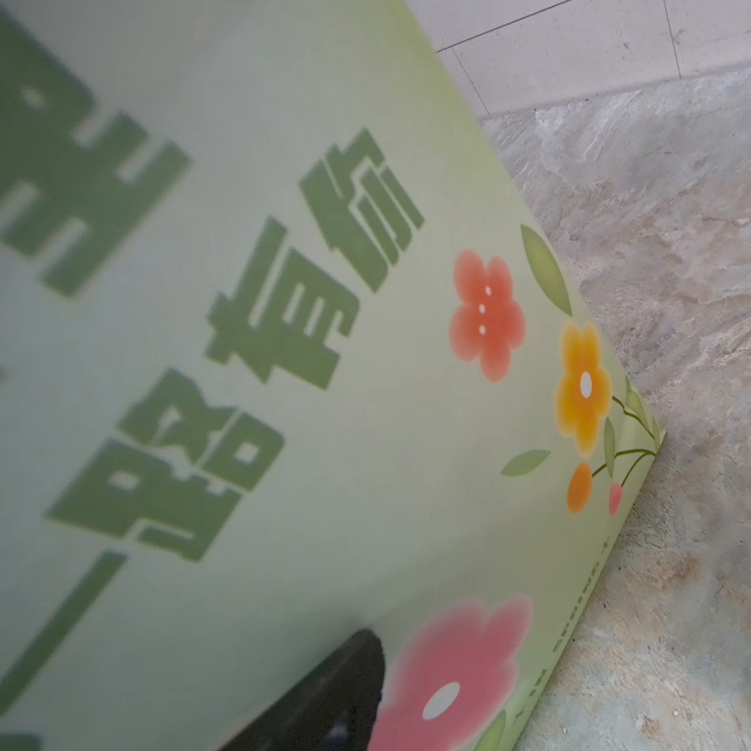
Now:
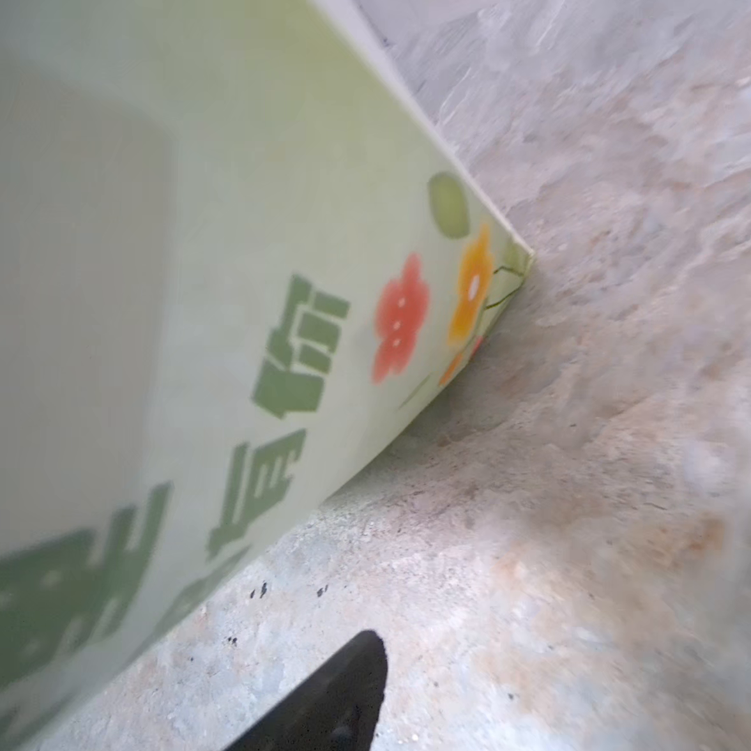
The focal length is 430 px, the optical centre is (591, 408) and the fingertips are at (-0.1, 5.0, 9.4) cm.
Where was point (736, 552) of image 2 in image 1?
[707, 582]
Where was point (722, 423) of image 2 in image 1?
[705, 489]
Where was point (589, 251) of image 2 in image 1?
[617, 342]
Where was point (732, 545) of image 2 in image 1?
[704, 577]
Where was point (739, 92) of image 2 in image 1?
[738, 229]
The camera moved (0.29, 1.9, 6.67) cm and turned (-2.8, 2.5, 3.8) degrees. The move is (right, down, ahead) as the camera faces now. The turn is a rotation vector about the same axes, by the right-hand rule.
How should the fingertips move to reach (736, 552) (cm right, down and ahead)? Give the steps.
Same point in image 1: (707, 582)
Lens distortion: small
Corrected for the turn = (707, 582) rotated by (2.8, -2.5, -3.8) degrees = (695, 549)
Disparity in x = 695 - 736 = -41 px
Pixels from centre = 695 - 591 = 104 px
Depth = (focal length * move right - pixels from centre * move ahead) / disparity = (430 * 0.29 - 104 * 6.67) / (-41) = (124.7 - 693.68) / (-41) = -568.98 / (-41) = 13.9 cm
Right of the camera ~ 4.7 cm
Down from the camera ~ 4.3 cm
From the fingertips = (right, down, depth) - fingertips = (4.7, 4.3, 13.9) - (-0.1, 5.0, 9.4) = (4.8, -0.7, 4.5) cm
Between the fingers? no
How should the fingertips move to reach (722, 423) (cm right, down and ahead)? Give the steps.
Same point in image 1: (705, 489)
Lens distortion: small, but non-square pixels can throw off triangulation
Depth by eye ~ 15.6 cm
Right of the camera = (x - centre x) * depth / focal length = (722 - 591) * 15.6 / 430 = 4.8 cm
Down from the camera = (y - centre y) * depth / focal length = (423 - 408) * 15.6 / 430 = 0.5 cm
From the fingertips = (right, down, depth) - fingertips = (4.8, 0.5, 15.6) - (-0.1, 5.0, 9.4) = (4.9, -4.5, 6.2) cm
Between the fingers? no
